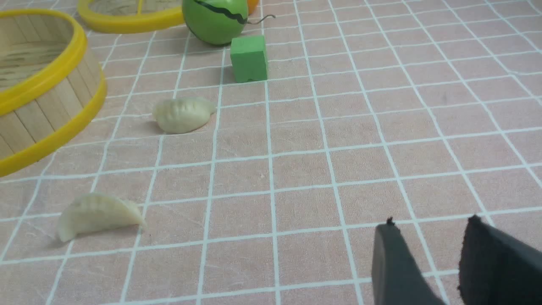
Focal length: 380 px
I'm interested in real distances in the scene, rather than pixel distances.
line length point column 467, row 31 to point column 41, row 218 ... 0.468 meters
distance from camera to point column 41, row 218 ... 0.297 meters
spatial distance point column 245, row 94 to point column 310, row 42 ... 0.123 meters
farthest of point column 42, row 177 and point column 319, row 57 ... point column 319, row 57
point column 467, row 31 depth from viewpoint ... 0.445 meters
